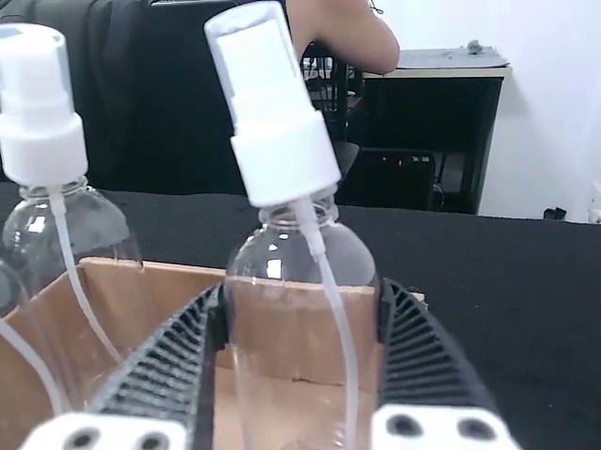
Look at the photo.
What's the camera's distance to the topped bottle located at (x=283, y=282)? [centimeters] Round it. -> 11
What's the distance to the spot at (x=581, y=269) from the camera position? [centimeters] Round it. -> 25
I want to know how far the spot at (x=174, y=160) is from the camera. [centimeters] Round it. -> 58
The topped bottle located at (x=283, y=282) from the spot at (x=581, y=269), distance? [centimeters] Round it. -> 22
For this image, determine the depth of the spot at (x=27, y=117). [centimeters] Round it. -> 11
Camera distance of the spot at (x=178, y=372)? [centimeters] Round it. -> 9
Quick one: the spot at (x=62, y=25) nearer the lens than the spot at (x=592, y=317)? Yes or no? -> no
Camera distance of the spot at (x=467, y=75)? [centimeters] Round it. -> 156
